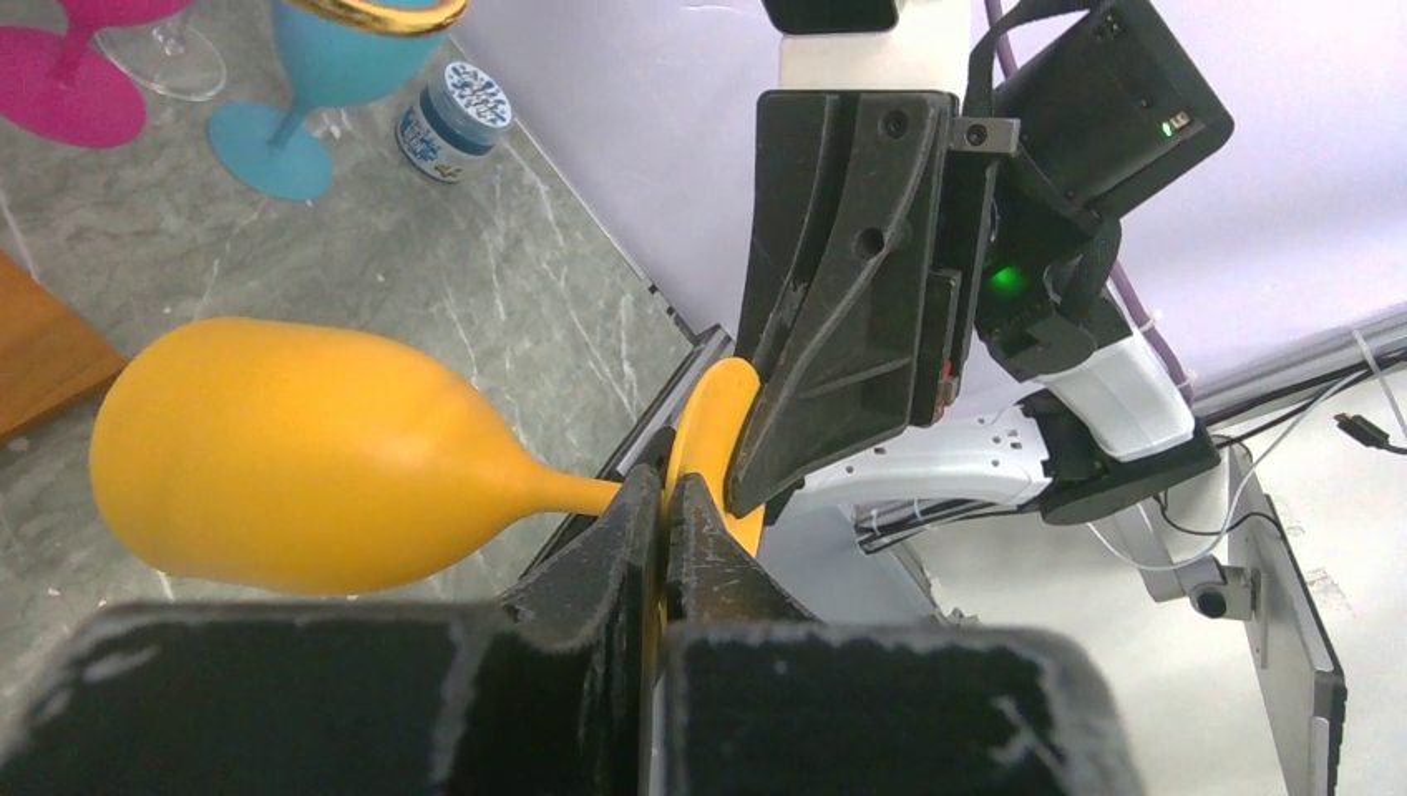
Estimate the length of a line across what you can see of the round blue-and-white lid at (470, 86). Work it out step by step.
Actual size ~ 5.9 cm
Opposite edges: (451, 64), (505, 126)
Size in the image = sqrt((505 - 451)**2 + (126 - 64)**2) = 82 px
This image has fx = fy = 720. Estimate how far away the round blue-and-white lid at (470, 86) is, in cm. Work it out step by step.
Distance from the camera = focal length * actual size / size in the image = 720 * 5.9 / 82 = 51.8 cm
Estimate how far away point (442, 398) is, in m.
0.190
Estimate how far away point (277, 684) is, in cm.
3.2
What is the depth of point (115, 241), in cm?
37.6
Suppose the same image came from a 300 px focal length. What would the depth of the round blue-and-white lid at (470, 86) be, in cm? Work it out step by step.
Distance from the camera = focal length * actual size / size in the image = 300 * 5.9 / 82 = 21.6 cm
